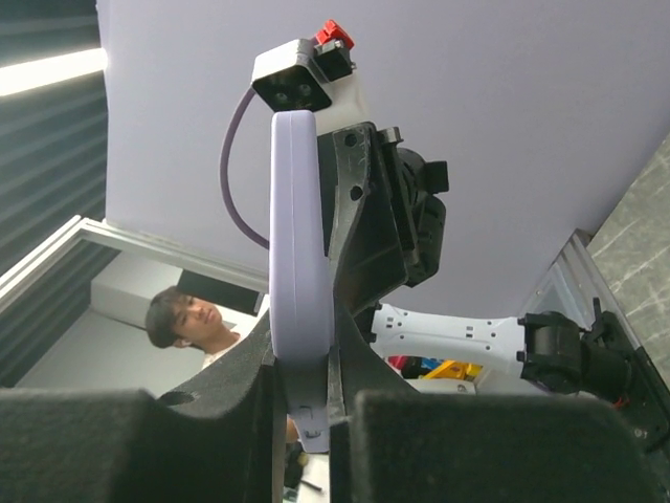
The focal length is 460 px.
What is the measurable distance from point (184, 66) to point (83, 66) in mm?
2326

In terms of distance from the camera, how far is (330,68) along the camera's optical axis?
281 millimetres

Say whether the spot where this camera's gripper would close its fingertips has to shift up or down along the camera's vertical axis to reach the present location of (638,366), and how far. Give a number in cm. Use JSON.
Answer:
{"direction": "down", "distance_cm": 12.6}

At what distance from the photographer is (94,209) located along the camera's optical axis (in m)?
3.31

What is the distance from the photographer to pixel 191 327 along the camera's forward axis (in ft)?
4.84

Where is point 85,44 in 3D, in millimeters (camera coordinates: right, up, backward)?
(-1530, 1267, -2737)

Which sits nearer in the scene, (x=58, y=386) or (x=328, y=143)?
(x=328, y=143)

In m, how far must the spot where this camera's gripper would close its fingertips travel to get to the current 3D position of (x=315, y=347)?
0.05

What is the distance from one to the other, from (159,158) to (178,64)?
18.3 cm

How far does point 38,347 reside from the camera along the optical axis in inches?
121.32

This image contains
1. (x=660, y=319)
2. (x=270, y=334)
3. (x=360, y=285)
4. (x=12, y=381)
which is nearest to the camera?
(x=270, y=334)

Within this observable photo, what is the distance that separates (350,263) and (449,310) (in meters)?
0.73

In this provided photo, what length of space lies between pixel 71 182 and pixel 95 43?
903mm

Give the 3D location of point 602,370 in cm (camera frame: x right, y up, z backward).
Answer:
(33.2, -14.7, -56.3)

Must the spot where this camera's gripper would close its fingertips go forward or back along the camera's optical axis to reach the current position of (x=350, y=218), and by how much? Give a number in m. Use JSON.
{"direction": "forward", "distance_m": 0.110}

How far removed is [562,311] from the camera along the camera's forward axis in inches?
30.48

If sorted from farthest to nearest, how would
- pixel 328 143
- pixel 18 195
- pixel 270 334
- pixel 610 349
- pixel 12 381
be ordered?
pixel 12 381, pixel 18 195, pixel 610 349, pixel 328 143, pixel 270 334

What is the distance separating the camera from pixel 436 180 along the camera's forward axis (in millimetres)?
380

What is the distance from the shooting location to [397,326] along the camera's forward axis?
1.998ft

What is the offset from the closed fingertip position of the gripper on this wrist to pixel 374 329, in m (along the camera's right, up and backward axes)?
(0.060, -0.087, -0.467)

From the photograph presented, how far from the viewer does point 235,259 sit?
0.95 metres

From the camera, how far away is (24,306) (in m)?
2.87

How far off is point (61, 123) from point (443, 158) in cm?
276.4

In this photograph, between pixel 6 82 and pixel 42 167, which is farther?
pixel 42 167

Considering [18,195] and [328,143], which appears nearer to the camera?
[328,143]

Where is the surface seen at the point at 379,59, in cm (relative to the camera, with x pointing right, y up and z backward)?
(6.9, 29.6, -69.8)

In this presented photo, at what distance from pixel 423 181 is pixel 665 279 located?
1.389 feet
